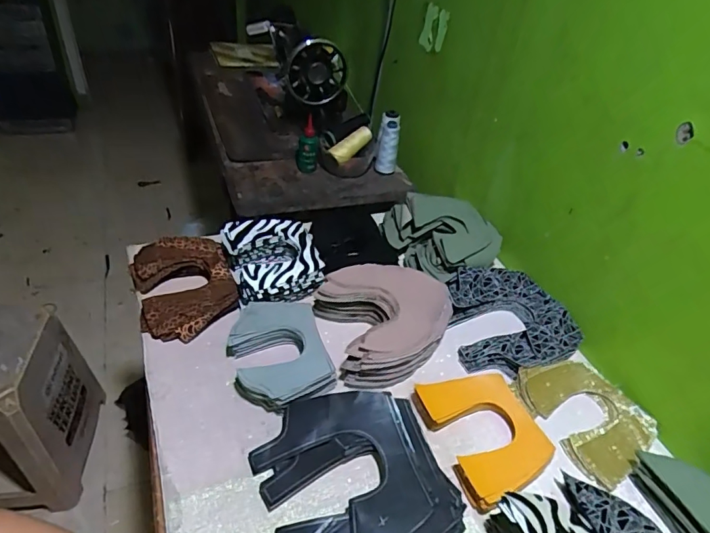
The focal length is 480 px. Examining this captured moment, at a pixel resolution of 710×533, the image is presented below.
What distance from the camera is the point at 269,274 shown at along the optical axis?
69.4cm

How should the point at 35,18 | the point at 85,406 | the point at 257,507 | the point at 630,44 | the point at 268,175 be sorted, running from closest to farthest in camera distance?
1. the point at 257,507
2. the point at 630,44
3. the point at 268,175
4. the point at 85,406
5. the point at 35,18

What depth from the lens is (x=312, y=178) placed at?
99.8cm

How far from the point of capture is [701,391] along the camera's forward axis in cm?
57.5

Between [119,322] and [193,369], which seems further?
[119,322]

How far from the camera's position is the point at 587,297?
2.312ft

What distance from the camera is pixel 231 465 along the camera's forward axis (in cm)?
53.5

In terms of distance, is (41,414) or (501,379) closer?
(501,379)

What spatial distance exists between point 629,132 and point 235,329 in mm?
555

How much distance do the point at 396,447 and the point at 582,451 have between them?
0.773 feet

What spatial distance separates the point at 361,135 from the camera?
1.001 m

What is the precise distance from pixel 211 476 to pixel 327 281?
0.975 ft

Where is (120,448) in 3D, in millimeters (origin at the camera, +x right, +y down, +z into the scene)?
(-602, 468, 1227)

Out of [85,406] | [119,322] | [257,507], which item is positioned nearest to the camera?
[257,507]

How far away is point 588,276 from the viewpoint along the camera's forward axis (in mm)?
695

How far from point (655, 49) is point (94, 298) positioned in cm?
165.5

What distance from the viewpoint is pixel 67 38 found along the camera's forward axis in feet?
7.147

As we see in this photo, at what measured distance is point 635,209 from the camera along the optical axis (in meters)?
0.607

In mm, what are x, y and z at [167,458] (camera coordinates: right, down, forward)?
(-208, 212, 529)

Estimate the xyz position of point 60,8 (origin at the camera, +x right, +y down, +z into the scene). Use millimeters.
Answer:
(-1393, -1223, 2262)

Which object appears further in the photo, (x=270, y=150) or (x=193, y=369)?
(x=270, y=150)

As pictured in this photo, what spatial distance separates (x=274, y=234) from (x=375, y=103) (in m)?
0.536

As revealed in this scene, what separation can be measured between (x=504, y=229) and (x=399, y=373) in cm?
35.9
